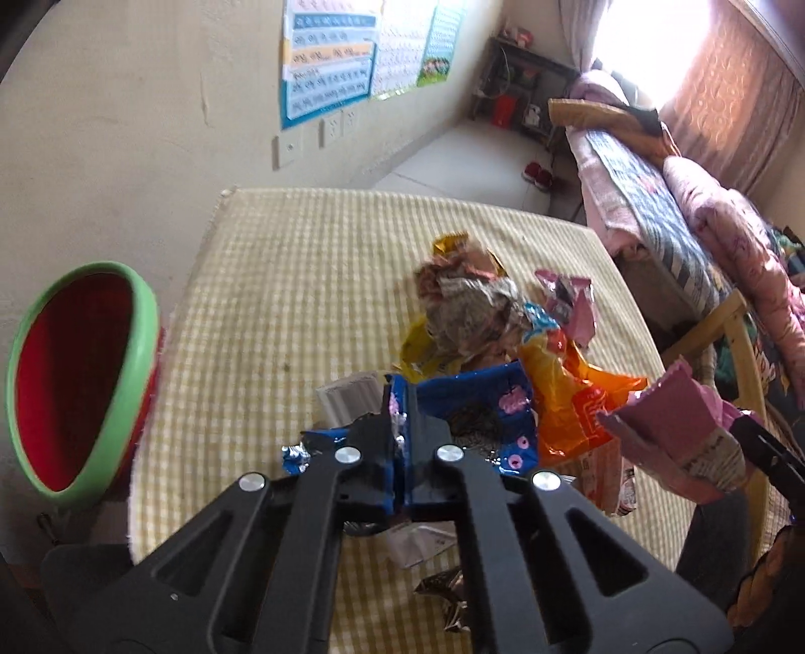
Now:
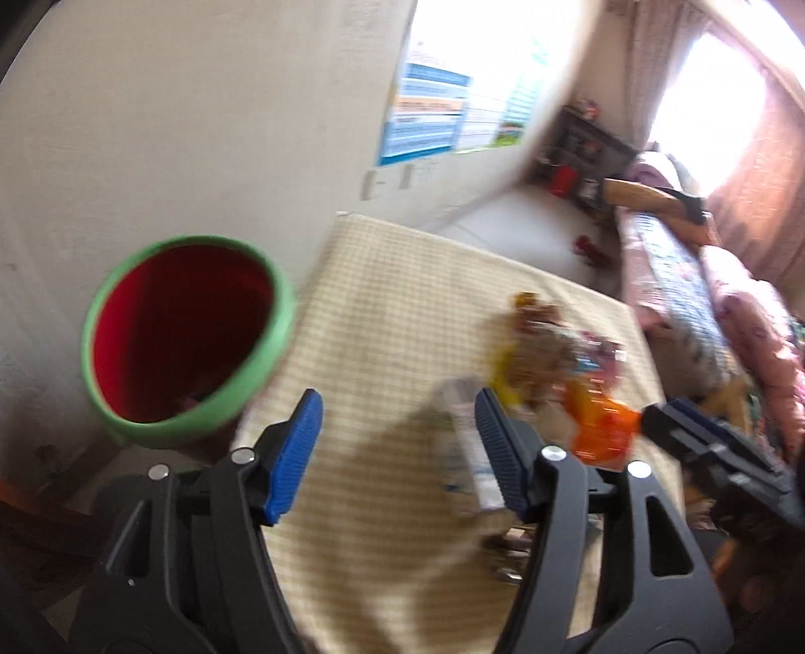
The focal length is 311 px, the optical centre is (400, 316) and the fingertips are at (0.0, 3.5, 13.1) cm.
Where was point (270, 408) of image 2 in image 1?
[153, 452]
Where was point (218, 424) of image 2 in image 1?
[109, 481]
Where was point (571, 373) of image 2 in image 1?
[519, 339]
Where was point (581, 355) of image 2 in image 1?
[533, 310]
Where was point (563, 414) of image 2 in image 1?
[519, 395]
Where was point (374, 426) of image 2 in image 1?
[258, 454]
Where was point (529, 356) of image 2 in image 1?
[447, 330]
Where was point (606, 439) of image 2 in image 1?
[583, 424]
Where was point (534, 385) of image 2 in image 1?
[471, 362]
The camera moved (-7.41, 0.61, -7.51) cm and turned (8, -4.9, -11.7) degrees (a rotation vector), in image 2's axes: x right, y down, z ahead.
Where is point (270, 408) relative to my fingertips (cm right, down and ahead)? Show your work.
Same point in image 1: (153, 452)
Lens distortion: too large to triangulate
Estimated depth ≈ 22.9 cm
Right of the camera ≈ -10.5 cm
Down from the camera ≈ 7.5 cm
Offset = (right, down, depth) - fingertips = (-10.5, 7.5, 22.9) - (0.0, 3.5, 13.1) = (-10.5, 4.0, 9.8) cm
If I closed now, would that point be between the fingertips? no
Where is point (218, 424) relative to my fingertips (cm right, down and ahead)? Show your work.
Same point in image 1: (109, 481)
Lens distortion: too large to triangulate
Estimated depth ≈ 18.8 cm
Right of the camera ≈ -13.2 cm
Down from the camera ≈ 7.9 cm
Offset = (right, down, depth) - fingertips = (-13.2, 7.9, 18.8) - (0.0, 3.5, 13.1) = (-13.2, 4.4, 5.7) cm
If I closed now, would that point be between the fingertips? no
